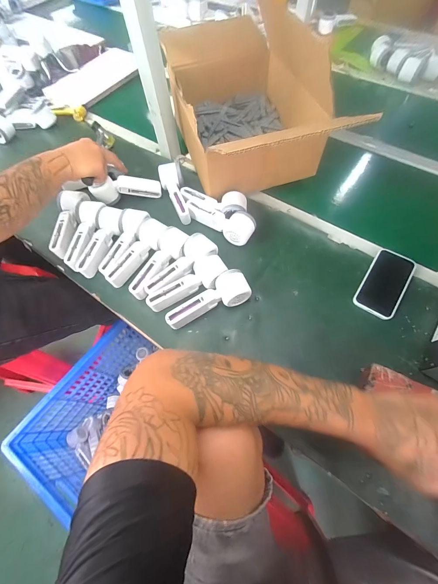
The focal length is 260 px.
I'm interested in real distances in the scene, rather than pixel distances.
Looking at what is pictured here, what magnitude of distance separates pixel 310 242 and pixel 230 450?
1.441 feet

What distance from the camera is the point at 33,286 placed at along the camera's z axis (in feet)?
2.163

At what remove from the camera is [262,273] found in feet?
1.793

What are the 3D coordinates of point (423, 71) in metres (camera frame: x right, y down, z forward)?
(0.674, -0.725, 0.843)

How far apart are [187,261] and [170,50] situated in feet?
1.987

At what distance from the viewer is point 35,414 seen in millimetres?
744

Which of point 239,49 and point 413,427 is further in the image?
point 239,49

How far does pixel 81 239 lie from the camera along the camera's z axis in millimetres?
555

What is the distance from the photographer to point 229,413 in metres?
0.269

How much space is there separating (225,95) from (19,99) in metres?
0.696

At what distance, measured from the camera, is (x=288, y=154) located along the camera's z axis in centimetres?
58.2

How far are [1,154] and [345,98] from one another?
119.1 cm

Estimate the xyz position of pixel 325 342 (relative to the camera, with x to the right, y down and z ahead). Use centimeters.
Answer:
(19.9, 9.5, 47.9)

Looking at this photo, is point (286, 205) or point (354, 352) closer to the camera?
point (354, 352)

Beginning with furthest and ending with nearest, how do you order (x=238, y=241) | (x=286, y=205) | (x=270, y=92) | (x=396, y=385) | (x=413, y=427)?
(x=270, y=92), (x=286, y=205), (x=238, y=241), (x=396, y=385), (x=413, y=427)

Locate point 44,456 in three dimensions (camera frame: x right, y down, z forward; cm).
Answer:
(-52.3, 49.3, 76.9)

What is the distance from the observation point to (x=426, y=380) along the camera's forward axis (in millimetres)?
442

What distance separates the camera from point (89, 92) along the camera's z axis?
0.911 meters

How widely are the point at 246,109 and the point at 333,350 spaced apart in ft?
2.312

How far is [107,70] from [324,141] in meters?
0.897

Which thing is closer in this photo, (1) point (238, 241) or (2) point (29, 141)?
(1) point (238, 241)

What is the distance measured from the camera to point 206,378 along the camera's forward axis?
10.68 inches

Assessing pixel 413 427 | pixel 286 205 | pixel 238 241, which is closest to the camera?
pixel 413 427
